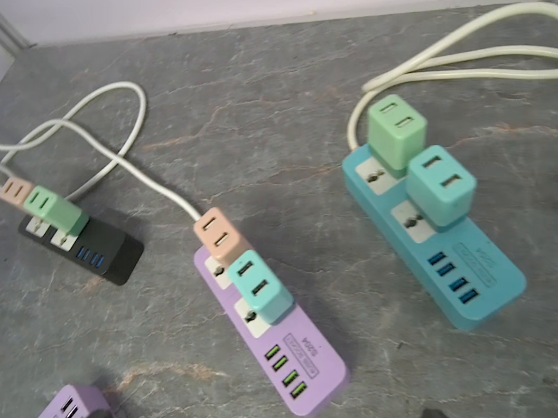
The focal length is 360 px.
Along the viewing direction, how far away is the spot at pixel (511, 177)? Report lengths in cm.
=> Its depth is about 30.9 cm.
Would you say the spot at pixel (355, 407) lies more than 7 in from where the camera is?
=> Yes.
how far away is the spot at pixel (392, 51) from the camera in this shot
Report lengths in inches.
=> It's roughly 16.1 in from the lens.
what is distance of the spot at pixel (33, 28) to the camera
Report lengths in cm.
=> Somewhere near 66.8 cm.
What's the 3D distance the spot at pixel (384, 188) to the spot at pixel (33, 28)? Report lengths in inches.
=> Somewhere around 28.7 in.
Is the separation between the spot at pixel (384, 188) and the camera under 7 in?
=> No.
